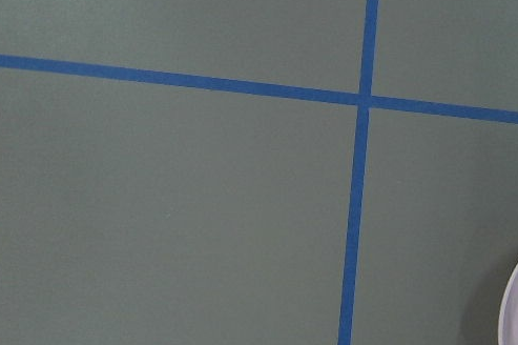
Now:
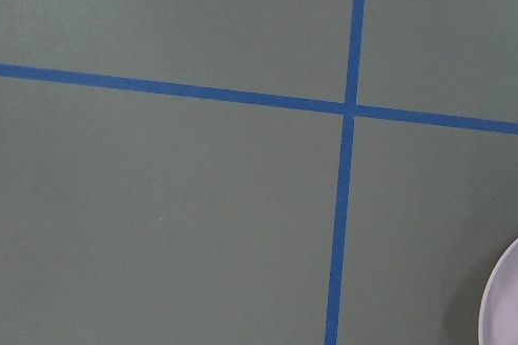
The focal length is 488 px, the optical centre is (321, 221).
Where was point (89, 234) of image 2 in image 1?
[95, 231]
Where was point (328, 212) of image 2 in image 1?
[341, 209]
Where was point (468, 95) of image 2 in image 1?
[488, 85]
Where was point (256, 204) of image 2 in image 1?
[267, 200]
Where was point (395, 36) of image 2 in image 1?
[412, 23]
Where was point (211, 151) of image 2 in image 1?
[220, 145]
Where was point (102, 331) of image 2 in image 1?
[109, 331]
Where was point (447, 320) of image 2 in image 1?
[464, 320]
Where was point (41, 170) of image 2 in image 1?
[45, 165]
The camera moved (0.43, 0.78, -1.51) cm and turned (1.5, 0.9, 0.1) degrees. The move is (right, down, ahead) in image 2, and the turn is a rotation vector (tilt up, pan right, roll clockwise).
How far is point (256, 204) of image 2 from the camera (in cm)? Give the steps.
Same point in image 1: (267, 200)
Lens distortion: small
Without the rotation = (267, 200) rotated by (-1.5, -0.9, -0.1) degrees = (259, 213)
Disparity in y = 213 - 204 = 9 px, too small to triangulate
Depth by eye ≈ 40.7 cm
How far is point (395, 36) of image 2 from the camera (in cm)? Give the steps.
Same point in image 1: (412, 23)
Lens distortion: small
Without the rotation = (412, 23) rotated by (-1.5, -0.9, -0.1) degrees = (403, 38)
Disparity in x = 403 - 395 = 8 px, too small to triangulate
Depth by eye ≈ 43.0 cm
